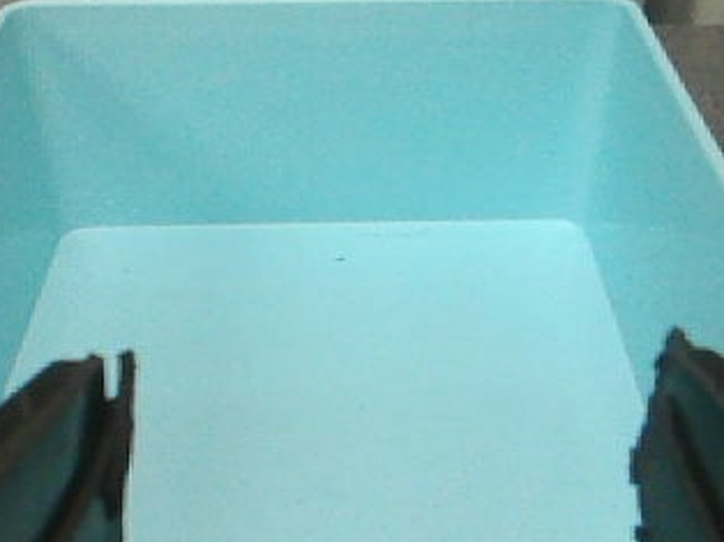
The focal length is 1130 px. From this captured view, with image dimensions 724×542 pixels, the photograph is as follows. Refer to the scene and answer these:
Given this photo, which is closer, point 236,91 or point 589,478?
point 589,478

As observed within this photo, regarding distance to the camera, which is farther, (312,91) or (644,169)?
(312,91)

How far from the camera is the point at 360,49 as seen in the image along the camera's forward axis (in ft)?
1.40

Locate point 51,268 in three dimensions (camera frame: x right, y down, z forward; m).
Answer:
(-0.122, -0.001, 0.451)

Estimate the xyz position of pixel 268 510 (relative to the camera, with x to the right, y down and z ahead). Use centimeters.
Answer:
(-2.9, 7.3, 35.7)

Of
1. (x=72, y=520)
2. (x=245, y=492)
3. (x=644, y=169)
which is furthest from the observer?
(x=644, y=169)

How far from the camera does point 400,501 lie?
14.15 inches

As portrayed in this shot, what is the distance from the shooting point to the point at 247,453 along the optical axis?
0.38m

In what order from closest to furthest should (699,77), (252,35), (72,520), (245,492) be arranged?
(72,520) → (245,492) → (252,35) → (699,77)

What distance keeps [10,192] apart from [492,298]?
182mm

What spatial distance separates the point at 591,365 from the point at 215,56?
0.18 meters

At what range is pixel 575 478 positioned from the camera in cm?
36.4

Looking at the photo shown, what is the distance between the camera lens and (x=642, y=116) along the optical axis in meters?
0.40

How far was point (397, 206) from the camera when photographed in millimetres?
469

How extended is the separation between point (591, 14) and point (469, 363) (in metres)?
0.14

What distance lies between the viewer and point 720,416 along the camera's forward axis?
99 mm

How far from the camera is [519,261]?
45.3 centimetres

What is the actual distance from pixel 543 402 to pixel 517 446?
22mm

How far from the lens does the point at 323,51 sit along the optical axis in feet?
1.40

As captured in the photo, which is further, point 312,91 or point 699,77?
point 699,77

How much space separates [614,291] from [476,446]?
91 mm

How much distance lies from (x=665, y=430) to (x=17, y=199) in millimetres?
339

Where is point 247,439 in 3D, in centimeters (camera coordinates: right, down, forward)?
(-3.8, 5.5, 38.0)
